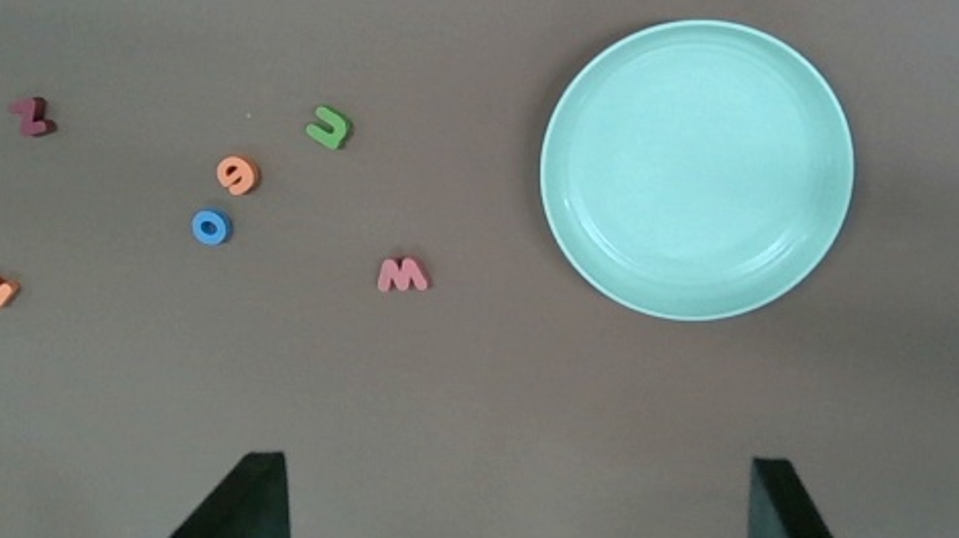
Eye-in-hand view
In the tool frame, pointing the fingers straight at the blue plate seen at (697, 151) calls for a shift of 3.6 in right and 1.7 in up.
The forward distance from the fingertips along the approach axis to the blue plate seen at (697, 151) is 14.1 in.
